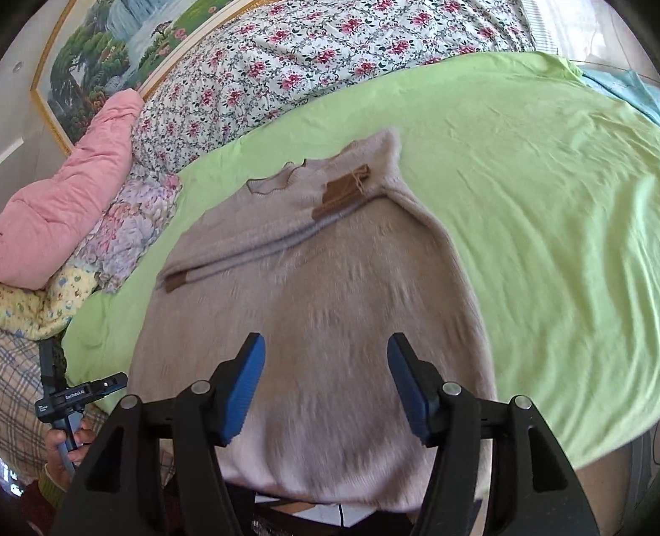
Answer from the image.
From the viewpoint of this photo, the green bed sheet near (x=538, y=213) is 14.5 centimetres away.
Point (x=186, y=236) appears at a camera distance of 45.4 centimetres.
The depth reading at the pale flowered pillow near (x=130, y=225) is 61.3 centimetres.
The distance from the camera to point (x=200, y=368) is 22.7 centimetres.
